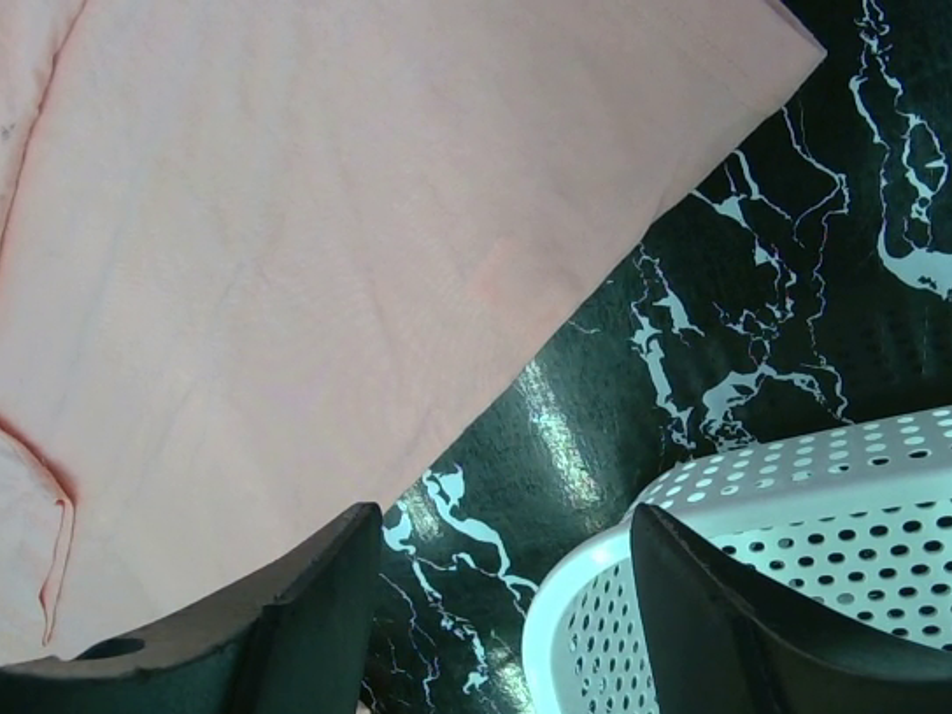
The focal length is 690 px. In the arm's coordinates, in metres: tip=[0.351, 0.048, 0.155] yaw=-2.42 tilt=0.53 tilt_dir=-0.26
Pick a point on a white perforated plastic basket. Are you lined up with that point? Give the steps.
White perforated plastic basket: pixel (856, 527)
Where the gripper would land: (620, 329)
Offset right in the picture ≈ 0.100 m
Offset up in the picture ≈ -0.074 m
Picture right, in the arm's axes = (cos(yaw), sin(yaw)) = (cos(-2.42), sin(-2.42)) = (-0.751, -0.661)
Picture up, in the arm's axes = (-sin(yaw), cos(yaw)) = (0.661, -0.751)
Move = offset right × picture right + offset up × picture up = 0.100 × (-0.751, -0.661) + (-0.074) × (0.661, -0.751) = (-0.124, -0.011) m
New position = tip + move = (0.351, 0.048) + (-0.124, -0.011) = (0.227, 0.037) m
Length of the move = √((-0.124)² + (-0.011)²) = 0.124 m
Lined up (within 0.02 m)? 0.124 ≥ 0.02, so no
